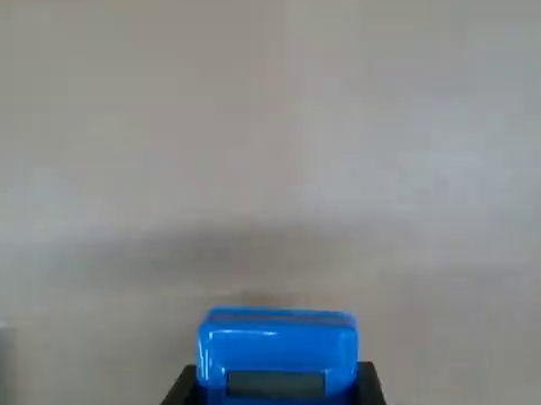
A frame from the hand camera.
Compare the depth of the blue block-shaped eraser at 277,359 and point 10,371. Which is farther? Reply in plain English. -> Point 10,371 is farther.
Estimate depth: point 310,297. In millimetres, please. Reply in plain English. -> Its depth is about 252 mm.
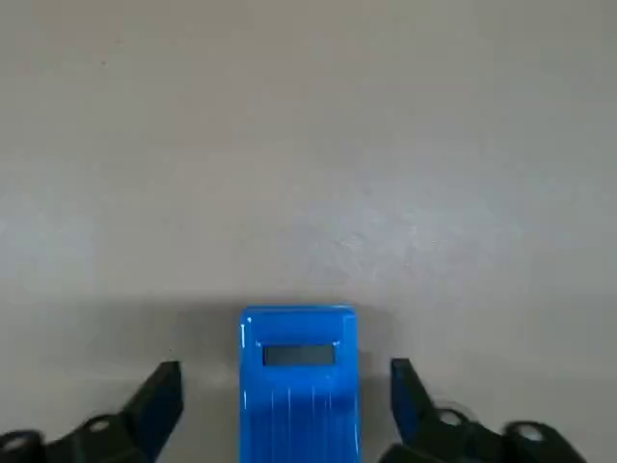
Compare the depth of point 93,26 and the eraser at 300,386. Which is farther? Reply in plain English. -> Point 93,26 is farther.
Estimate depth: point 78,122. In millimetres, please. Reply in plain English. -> Its depth is about 208 mm.
